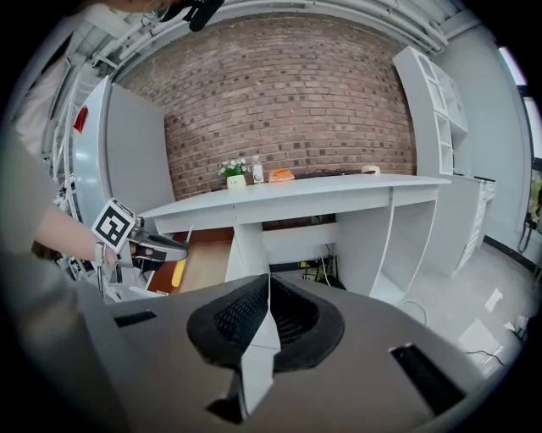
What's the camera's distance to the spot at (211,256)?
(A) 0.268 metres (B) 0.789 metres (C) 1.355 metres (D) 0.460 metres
(D)
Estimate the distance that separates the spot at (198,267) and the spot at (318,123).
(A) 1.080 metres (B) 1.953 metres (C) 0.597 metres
(A)
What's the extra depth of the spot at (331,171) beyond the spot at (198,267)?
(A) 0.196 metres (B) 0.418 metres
(B)
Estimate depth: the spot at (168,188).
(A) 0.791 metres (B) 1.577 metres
(A)
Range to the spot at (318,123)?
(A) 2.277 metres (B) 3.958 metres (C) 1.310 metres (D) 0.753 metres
(D)
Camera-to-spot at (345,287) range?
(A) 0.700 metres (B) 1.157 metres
(A)
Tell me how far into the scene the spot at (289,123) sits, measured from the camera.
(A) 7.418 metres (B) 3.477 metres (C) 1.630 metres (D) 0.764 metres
(D)
